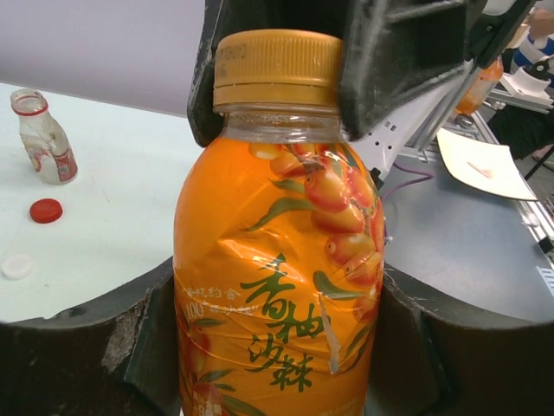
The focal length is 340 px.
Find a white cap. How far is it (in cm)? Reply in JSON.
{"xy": [18, 266], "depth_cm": 44.0}
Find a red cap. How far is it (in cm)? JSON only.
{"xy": [45, 211], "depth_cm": 49.1}
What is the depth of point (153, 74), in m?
0.73
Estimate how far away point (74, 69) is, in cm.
72.6
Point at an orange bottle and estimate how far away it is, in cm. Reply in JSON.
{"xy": [280, 236], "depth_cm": 8.6}
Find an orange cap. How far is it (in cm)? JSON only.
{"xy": [266, 65], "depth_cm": 8.8}
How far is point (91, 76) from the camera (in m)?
0.74
